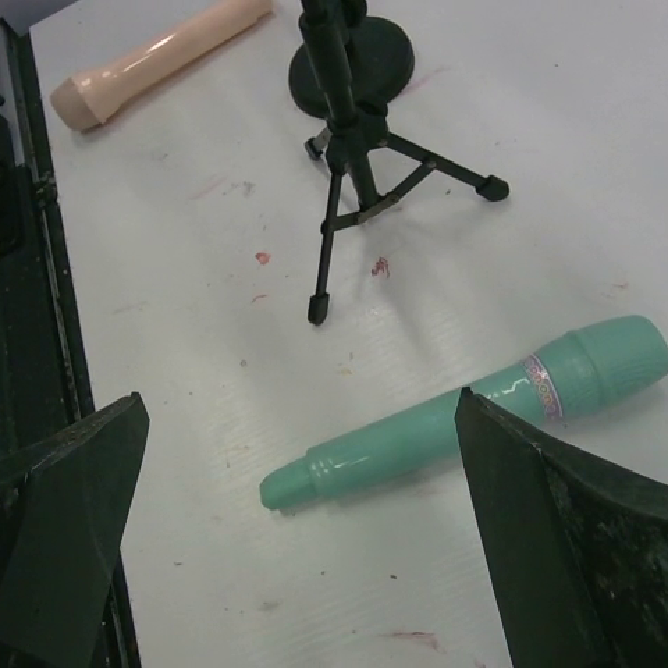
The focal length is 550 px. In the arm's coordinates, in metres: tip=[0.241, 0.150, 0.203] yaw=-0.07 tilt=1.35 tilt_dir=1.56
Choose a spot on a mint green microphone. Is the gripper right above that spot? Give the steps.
Mint green microphone: pixel (599, 365)
Where the gripper would land: (393, 515)
Offset right in the image ≈ 0.117 m
Offset up in the image ≈ 0.062 m
Image right, in the arm's axes = (cos(yaw), sin(yaw)) = (cos(-0.07), sin(-0.07)) = (0.998, -0.070)
Image up, in the arm's axes = (-sin(yaw), cos(yaw)) = (0.070, 0.998)
Move = offset right × image right + offset up × image up = 0.117 × (0.998, -0.070) + 0.062 × (0.070, 0.998) = (0.121, 0.054) m
Goal = tip + move = (0.241, 0.150) + (0.121, 0.054) = (0.362, 0.204) m
Distance to move = √(0.121² + 0.054²) = 0.133 m
Lined up (within 0.02 m)? 0.133 ≥ 0.02, so no
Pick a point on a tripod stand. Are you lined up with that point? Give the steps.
Tripod stand: pixel (356, 131)
Where the gripper would land: (393, 515)
Offset right in the image ≈ 0.006 m (as if seen from straight overhead; perspective puts the point's pixel left of the landing spot)
Offset up in the image ≈ 0.200 m
Image right, in the arm's axes = (cos(yaw), sin(yaw)) = (cos(-0.07), sin(-0.07)) = (0.998, -0.070)
Image up, in the arm's axes = (-sin(yaw), cos(yaw)) = (0.070, 0.998)
Move = offset right × image right + offset up × image up = 0.006 × (0.998, -0.070) + 0.200 × (0.070, 0.998) = (0.020, 0.199) m
Goal = tip + move = (0.241, 0.150) + (0.020, 0.199) = (0.261, 0.349) m
Distance to move = √(0.020² + 0.199²) = 0.200 m
Lined up (within 0.02 m)? 0.200 ≥ 0.02, so no
